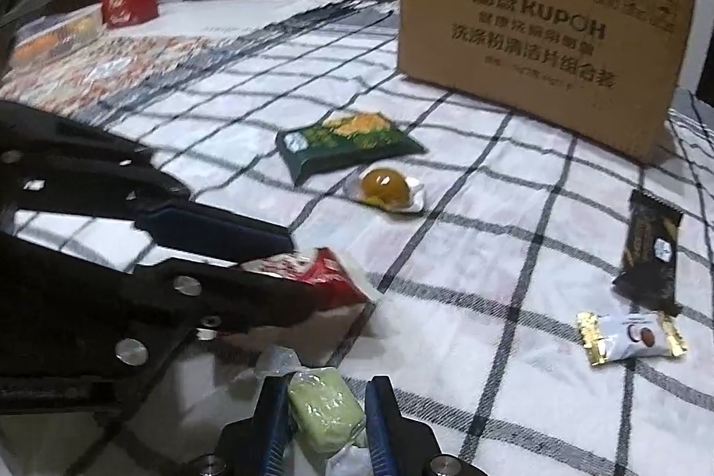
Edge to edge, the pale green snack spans 2 centimeters.
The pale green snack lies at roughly 12 centimeters from the camera.
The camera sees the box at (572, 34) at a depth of 21 centimeters.
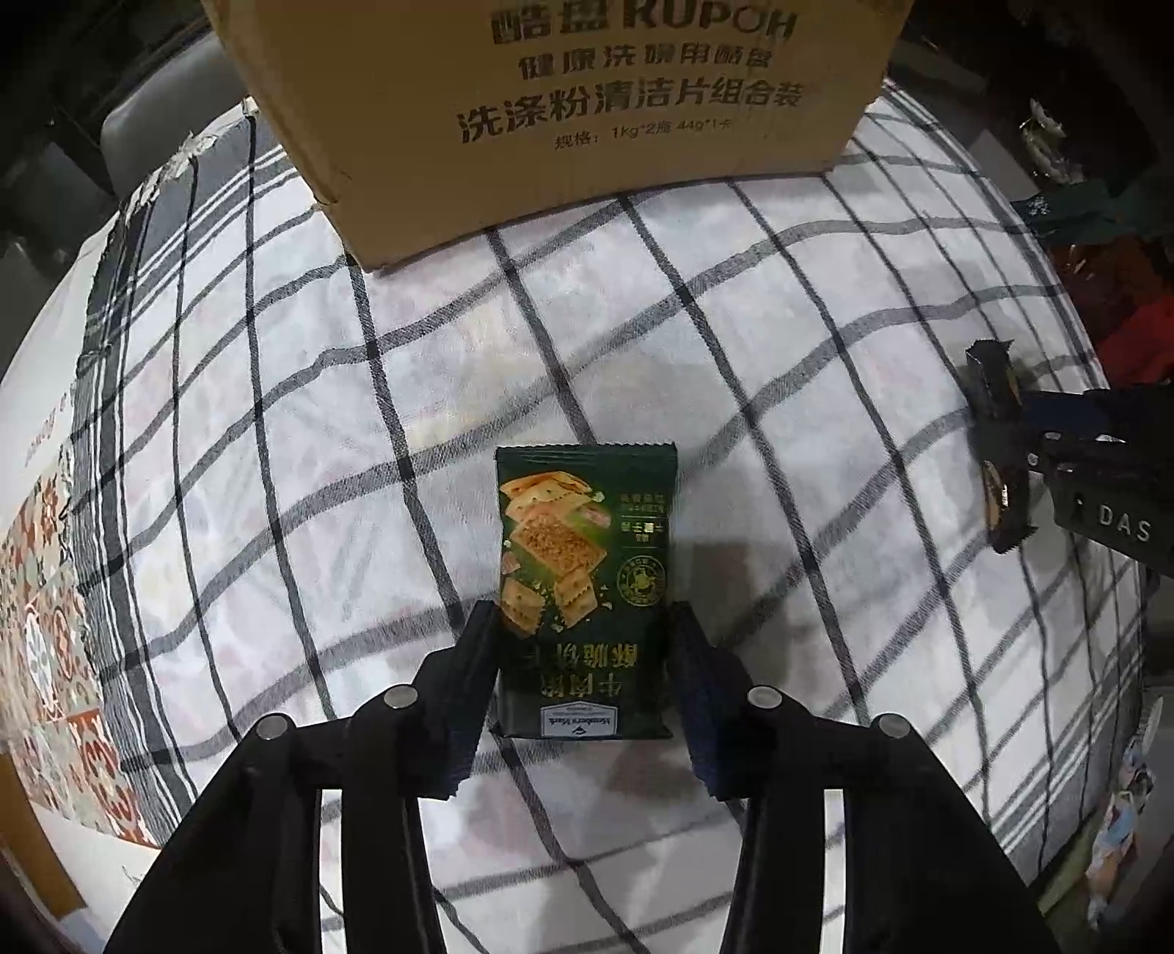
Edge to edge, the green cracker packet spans 4 centimeters.
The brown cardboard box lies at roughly 9 centimeters from the camera.
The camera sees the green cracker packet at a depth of 12 centimeters.
